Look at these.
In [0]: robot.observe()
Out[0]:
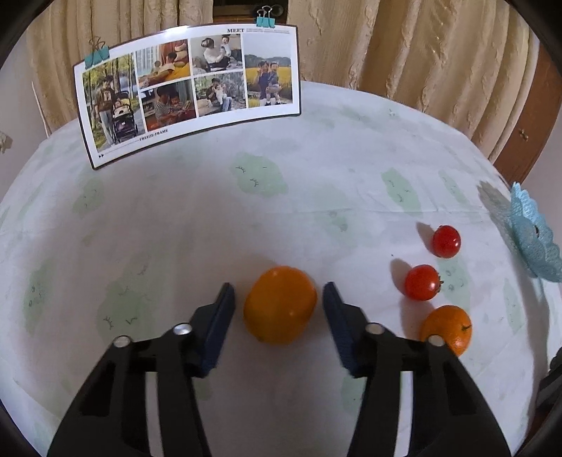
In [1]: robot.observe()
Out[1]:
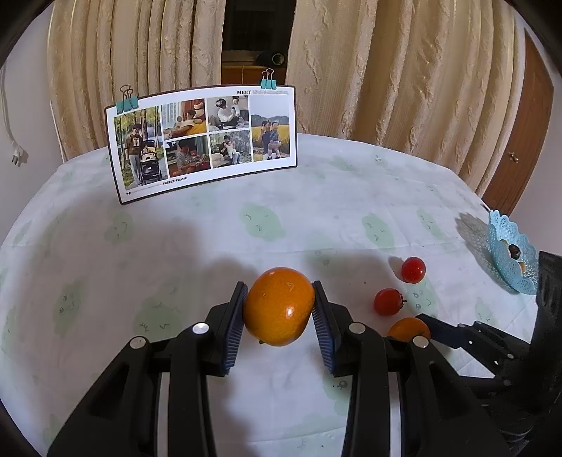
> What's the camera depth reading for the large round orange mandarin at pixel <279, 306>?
0.093 m.
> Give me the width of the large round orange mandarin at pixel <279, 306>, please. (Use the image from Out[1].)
0.032 m.
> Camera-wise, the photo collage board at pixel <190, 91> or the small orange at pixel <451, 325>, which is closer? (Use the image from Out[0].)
The small orange.
